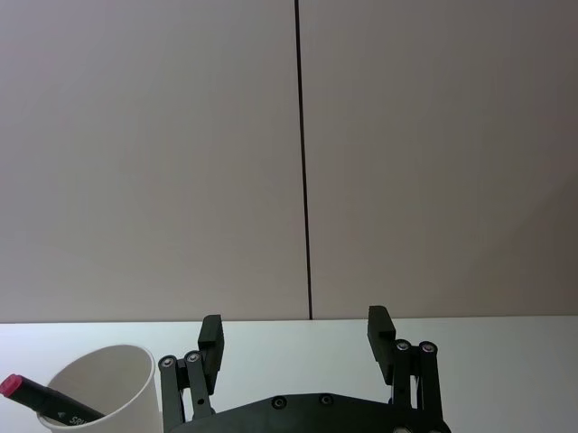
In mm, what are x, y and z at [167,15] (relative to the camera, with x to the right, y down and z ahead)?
(-131, -222, 388)

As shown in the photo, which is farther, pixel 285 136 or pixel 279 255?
pixel 279 255

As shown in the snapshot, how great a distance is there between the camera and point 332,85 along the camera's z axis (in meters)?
0.400

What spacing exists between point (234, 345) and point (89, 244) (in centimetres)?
25.4

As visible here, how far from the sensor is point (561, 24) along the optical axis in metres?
0.355

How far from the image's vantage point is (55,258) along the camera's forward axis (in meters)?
0.526

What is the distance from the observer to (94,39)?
1.325 ft

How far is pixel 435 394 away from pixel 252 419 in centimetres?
6.9

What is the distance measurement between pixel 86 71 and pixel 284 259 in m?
0.337

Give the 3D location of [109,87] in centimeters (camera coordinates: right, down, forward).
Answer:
(-21.3, -15.5, 42.4)

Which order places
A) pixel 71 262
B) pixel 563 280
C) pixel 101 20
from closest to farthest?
pixel 101 20 → pixel 563 280 → pixel 71 262

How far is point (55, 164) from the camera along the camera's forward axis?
1.536ft

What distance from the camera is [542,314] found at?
1.606ft

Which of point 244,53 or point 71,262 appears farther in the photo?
point 71,262

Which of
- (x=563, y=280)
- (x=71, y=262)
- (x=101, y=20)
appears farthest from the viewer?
(x=71, y=262)

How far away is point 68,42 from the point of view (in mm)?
408

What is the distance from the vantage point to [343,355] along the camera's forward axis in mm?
460

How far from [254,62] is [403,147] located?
0.198 metres

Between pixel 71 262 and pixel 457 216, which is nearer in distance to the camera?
pixel 457 216

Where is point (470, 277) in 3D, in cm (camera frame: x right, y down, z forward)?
(24.7, 8.2, 47.5)

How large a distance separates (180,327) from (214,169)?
257 mm

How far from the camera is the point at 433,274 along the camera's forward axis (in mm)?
479

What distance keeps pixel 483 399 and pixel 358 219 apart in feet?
0.802
